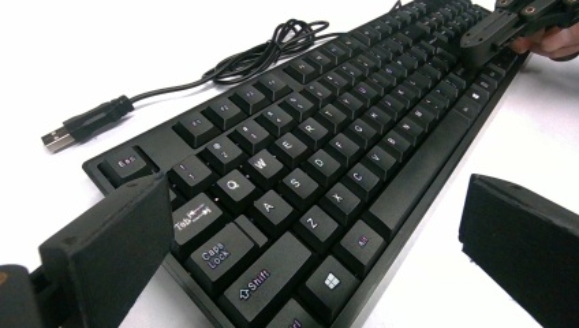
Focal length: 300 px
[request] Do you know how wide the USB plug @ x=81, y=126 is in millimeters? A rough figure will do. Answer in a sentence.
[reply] The physical width of the USB plug @ x=81, y=126 comes out to 12 millimeters.
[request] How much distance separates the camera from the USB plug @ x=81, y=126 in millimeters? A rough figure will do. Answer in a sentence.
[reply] From the lens, the USB plug @ x=81, y=126 is about 154 millimeters away.
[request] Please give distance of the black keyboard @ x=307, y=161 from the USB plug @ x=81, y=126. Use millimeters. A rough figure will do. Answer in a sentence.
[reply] The distance from the black keyboard @ x=307, y=161 to the USB plug @ x=81, y=126 is 120 millimeters.
